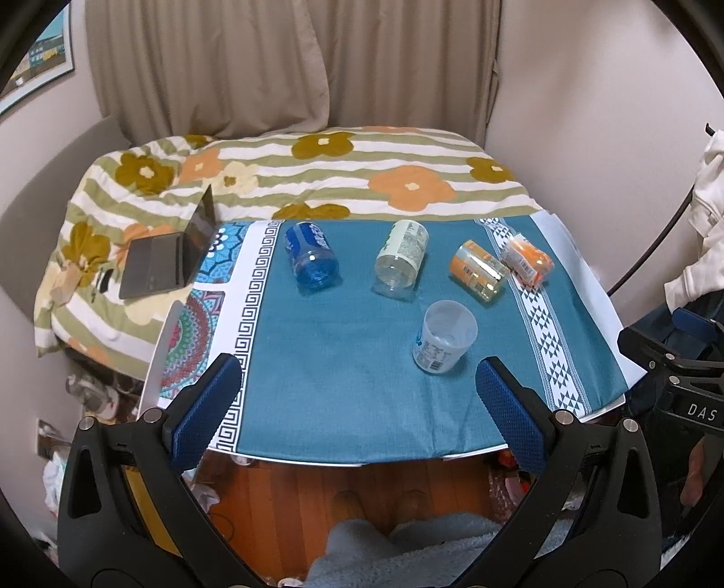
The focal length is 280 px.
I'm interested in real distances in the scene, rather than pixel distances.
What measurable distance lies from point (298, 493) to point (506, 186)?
134.8 cm

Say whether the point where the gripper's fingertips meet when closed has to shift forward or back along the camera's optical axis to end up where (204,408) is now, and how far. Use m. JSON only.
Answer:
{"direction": "back", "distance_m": 0.057}

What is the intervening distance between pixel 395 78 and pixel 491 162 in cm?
67.0

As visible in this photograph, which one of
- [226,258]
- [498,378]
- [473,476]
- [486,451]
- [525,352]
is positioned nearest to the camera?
[498,378]

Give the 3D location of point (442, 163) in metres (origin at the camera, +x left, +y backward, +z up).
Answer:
(-0.334, -1.033, 0.461)

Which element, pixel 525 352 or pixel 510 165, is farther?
pixel 510 165

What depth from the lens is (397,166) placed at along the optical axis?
0.995 metres

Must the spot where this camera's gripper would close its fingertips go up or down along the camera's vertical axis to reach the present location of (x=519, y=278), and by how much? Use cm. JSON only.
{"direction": "up", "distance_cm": 3.3}

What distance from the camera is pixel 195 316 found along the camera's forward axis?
369 millimetres

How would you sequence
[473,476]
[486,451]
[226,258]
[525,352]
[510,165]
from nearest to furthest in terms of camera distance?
[486,451] → [525,352] → [226,258] → [473,476] → [510,165]

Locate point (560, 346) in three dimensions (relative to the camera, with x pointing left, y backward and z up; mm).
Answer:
(-308, -339, -106)

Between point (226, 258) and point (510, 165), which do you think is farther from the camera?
point (510, 165)

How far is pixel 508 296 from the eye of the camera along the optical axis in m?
0.402

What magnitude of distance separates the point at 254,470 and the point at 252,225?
866 mm

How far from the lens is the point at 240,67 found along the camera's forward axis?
0.987 m

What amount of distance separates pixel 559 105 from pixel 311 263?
116.6 cm

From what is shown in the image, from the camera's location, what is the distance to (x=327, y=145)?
3.541 ft

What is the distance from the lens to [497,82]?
3.529ft

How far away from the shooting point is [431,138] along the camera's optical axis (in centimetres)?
118.9

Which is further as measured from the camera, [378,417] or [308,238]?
[308,238]

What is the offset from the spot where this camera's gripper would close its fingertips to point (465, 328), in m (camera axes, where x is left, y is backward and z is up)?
(-0.118, -0.164, -0.022)

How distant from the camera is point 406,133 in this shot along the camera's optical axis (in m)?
1.177

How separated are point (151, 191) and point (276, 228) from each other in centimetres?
86.4

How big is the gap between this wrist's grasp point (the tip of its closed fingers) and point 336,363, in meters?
0.219

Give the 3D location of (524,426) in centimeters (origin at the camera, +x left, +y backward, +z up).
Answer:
(-5.2, -6.7, -4.7)

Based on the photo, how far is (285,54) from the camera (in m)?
0.966

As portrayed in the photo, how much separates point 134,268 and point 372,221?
0.716 meters
